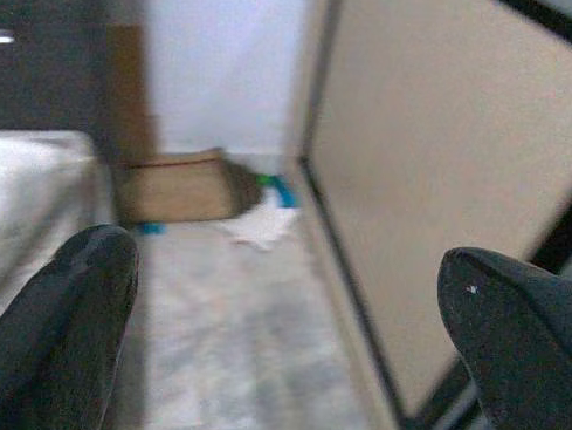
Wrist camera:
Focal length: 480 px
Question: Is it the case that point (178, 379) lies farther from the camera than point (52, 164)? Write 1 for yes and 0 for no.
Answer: 1

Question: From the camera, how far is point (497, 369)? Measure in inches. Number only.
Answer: 3.2

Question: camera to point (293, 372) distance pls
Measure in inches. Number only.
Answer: 36.1

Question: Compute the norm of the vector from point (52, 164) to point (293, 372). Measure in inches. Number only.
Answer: 23.1

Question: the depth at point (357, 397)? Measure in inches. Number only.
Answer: 35.2

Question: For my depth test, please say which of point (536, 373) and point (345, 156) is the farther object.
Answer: point (345, 156)

